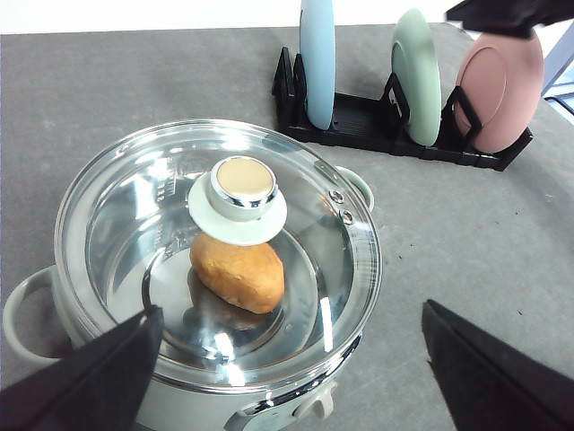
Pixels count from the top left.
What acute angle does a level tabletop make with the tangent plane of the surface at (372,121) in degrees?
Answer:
2
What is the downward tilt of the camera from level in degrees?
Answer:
49
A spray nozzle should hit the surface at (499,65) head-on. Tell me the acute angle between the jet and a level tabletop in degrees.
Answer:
12
